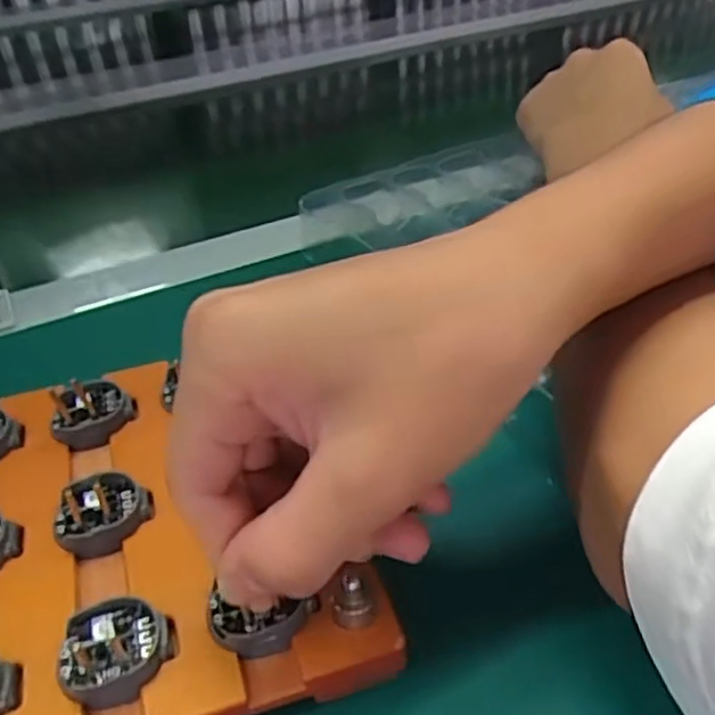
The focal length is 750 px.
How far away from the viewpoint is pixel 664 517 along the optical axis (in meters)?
0.155

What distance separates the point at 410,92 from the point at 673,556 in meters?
1.172

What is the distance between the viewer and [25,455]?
261mm

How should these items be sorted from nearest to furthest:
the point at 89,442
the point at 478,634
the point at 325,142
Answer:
1. the point at 478,634
2. the point at 89,442
3. the point at 325,142

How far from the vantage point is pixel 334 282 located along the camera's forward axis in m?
0.170

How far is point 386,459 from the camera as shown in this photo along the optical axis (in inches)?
6.32

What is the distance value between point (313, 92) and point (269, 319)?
1.001 m

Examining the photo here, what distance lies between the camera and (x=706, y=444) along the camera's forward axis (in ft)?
0.510

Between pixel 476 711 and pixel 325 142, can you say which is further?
pixel 325 142

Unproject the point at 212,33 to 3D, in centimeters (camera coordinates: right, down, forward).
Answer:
(-19.0, -42.4, 97.6)

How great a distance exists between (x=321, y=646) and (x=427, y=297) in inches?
3.92

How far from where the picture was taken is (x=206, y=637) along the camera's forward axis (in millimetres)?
202

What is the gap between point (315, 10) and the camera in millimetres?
1036

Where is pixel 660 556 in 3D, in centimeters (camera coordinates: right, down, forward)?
(6.2, 4.1, 15.4)

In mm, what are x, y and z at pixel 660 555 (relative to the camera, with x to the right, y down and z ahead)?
(63, 41, 154)

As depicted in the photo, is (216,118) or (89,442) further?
(216,118)

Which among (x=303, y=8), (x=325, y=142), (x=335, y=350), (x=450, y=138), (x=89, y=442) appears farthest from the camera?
(x=450, y=138)

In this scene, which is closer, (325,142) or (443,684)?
(443,684)

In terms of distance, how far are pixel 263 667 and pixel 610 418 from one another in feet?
0.367

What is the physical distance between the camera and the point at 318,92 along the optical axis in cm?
110.1

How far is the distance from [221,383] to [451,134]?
1402 millimetres

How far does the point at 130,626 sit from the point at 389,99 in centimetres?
113.8

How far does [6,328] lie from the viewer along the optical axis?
345 mm
